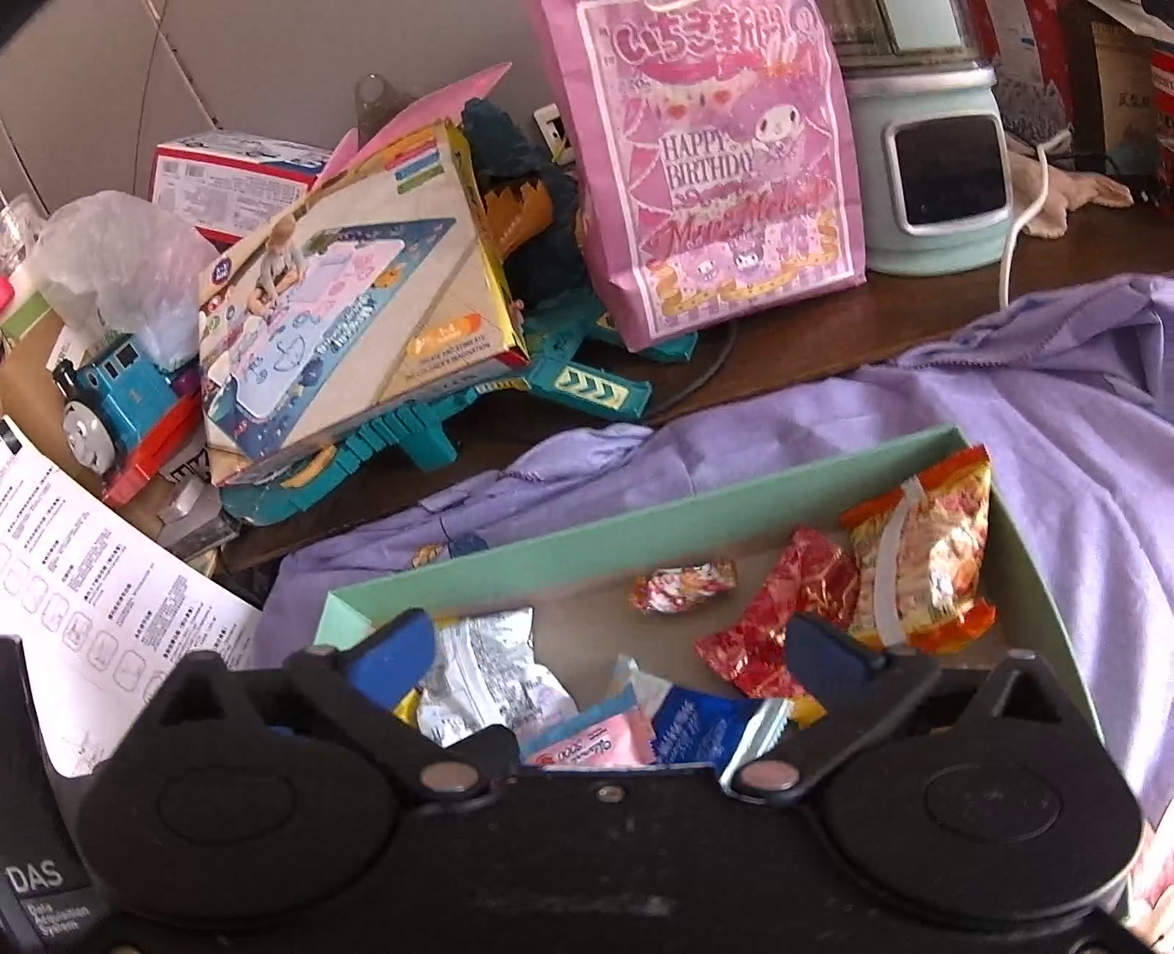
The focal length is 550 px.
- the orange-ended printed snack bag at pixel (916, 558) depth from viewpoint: 7in.
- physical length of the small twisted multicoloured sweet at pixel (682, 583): 2in.
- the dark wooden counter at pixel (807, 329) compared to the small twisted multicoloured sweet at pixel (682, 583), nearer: The small twisted multicoloured sweet.
